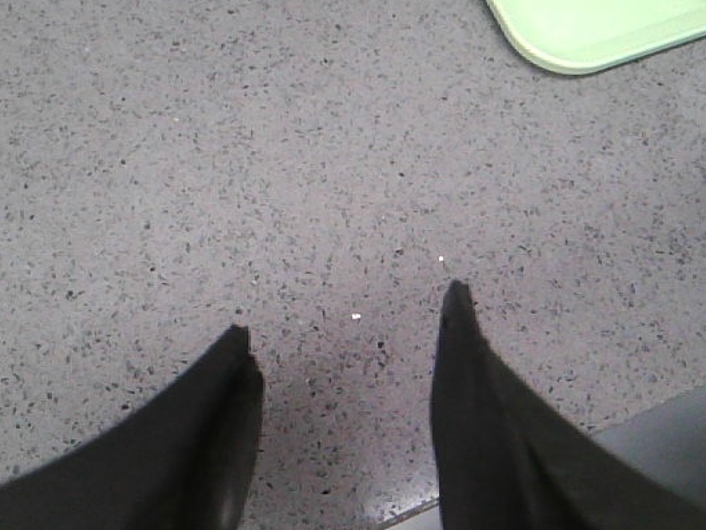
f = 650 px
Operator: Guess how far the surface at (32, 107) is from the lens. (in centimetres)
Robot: 29.7 cm
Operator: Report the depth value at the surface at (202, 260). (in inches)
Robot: 11.0 in
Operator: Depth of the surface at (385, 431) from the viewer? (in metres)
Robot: 0.262 m
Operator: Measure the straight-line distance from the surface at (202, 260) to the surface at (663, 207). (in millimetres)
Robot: 210 mm
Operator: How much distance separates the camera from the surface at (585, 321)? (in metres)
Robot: 0.281 m
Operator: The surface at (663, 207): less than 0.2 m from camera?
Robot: No
